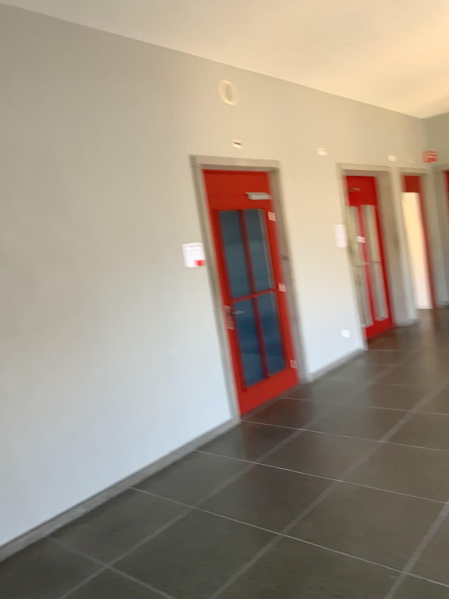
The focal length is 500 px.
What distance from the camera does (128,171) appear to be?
3848 mm

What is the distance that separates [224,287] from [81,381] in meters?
1.68

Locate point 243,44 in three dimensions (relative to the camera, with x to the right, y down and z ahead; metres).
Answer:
(0.17, -2.19, 4.40)

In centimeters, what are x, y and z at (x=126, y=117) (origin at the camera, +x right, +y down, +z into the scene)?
(-75, -136, 386)

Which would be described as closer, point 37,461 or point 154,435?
point 37,461

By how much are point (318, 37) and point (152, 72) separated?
1.46m

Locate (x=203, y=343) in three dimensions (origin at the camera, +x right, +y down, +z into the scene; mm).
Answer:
(-174, 446, 4371)

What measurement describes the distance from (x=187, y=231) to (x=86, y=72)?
1.45 metres

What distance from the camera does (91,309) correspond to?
352cm

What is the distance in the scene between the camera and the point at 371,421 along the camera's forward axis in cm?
416

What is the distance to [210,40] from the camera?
422 centimetres

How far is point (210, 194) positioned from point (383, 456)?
263 centimetres

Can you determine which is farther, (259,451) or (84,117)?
(259,451)

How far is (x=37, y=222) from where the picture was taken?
3250mm

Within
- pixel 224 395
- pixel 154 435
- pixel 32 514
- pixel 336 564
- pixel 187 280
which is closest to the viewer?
pixel 336 564

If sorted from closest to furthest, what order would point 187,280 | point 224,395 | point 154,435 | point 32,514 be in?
point 32,514 < point 154,435 < point 187,280 < point 224,395

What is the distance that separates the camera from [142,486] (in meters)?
3.58

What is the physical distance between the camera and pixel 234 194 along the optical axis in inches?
191

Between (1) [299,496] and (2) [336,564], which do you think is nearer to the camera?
(2) [336,564]

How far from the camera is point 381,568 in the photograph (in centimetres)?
237

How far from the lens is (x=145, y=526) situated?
9.98 feet

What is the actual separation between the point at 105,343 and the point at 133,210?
105 cm

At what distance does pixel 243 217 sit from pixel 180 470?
8.05 ft
